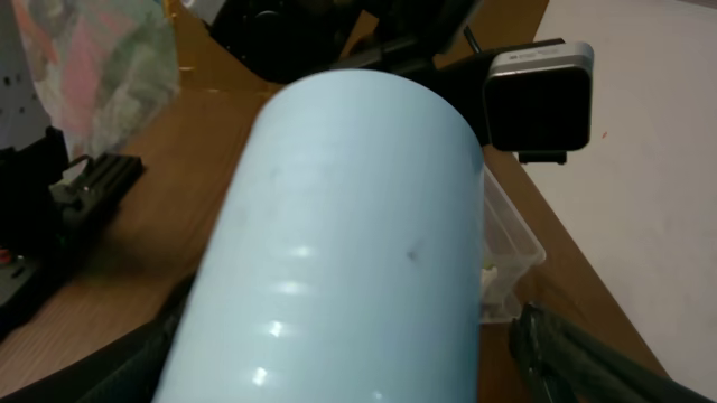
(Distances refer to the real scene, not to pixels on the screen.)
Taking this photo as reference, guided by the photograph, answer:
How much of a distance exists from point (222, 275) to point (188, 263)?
17.21 inches

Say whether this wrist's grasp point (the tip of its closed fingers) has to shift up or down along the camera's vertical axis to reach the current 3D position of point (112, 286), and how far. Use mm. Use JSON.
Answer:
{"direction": "down", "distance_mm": 66}

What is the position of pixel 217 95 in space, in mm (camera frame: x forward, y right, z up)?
(887, -336, 255)

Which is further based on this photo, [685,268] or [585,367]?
[685,268]

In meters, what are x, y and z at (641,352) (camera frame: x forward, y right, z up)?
(0.459, 0.365, -0.194)

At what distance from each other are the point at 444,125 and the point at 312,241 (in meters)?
0.05

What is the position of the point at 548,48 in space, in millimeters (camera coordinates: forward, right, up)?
(158, 85, 66)

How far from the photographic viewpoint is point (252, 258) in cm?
6.9

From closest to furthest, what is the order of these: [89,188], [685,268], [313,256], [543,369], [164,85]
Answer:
1. [313,256]
2. [543,369]
3. [685,268]
4. [89,188]
5. [164,85]

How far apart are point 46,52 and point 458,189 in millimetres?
1117

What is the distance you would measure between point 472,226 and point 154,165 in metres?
0.65

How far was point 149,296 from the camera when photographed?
1.369 feet

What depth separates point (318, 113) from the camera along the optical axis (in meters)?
0.08

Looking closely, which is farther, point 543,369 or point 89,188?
point 89,188

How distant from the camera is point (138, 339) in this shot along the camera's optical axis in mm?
79

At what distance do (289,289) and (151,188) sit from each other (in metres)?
0.59

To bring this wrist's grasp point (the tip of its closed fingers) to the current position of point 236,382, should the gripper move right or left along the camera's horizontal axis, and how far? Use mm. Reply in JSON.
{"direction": "left", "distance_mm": 19}

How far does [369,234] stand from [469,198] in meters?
0.03

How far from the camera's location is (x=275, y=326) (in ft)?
0.20

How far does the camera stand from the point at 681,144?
0.46 meters

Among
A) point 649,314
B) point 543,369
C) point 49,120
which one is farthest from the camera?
point 649,314

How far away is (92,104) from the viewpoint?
91.7 centimetres

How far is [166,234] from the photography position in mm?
498

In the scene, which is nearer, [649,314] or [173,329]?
[173,329]

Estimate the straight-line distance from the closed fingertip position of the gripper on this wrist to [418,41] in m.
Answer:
0.13

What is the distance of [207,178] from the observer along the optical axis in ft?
2.01

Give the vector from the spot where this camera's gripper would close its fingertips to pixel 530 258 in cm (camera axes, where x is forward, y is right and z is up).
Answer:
(32.9, 20.5, -3.3)
